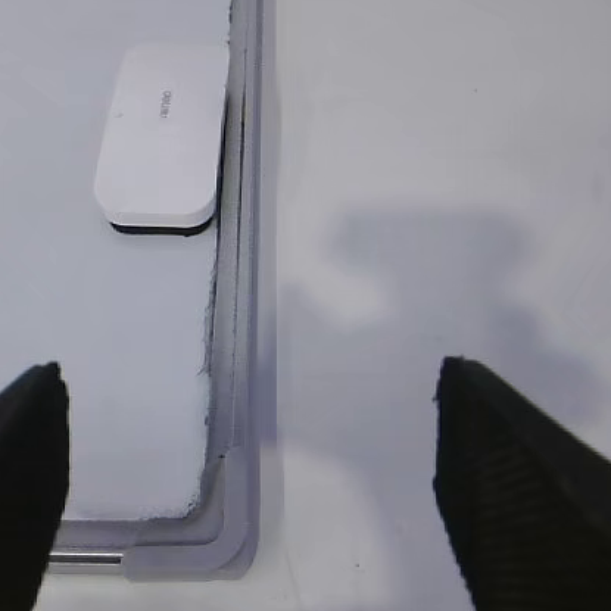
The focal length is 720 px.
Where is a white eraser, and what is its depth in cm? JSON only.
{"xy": [159, 153], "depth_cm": 37.3}
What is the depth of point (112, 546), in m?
0.28
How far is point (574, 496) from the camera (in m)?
0.08
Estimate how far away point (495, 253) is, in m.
0.38
